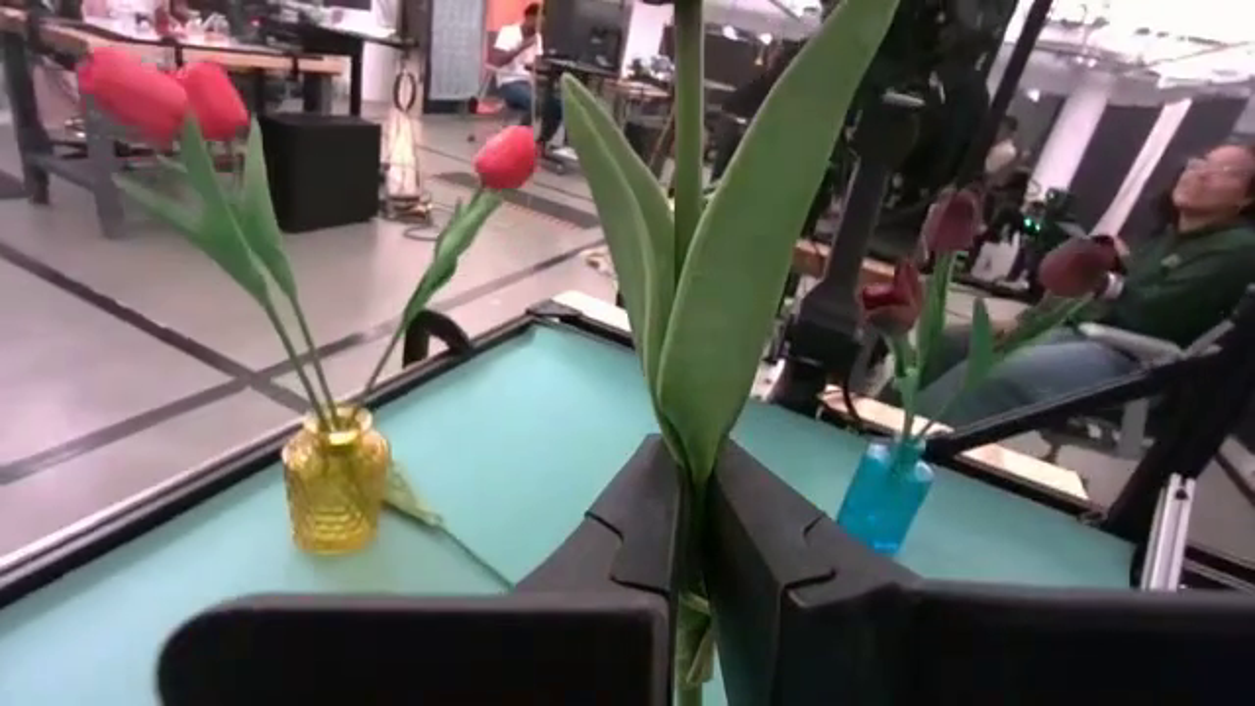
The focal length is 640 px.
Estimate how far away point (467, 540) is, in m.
0.503
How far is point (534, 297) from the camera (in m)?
3.321
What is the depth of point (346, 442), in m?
0.442
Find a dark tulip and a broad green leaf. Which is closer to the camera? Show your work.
Dark tulip: at (1079, 263), depth ~ 41.2 cm
Broad green leaf: at (738, 261), depth ~ 9.9 cm
Compare the depths: 9.9 < 41.2
Answer: broad green leaf
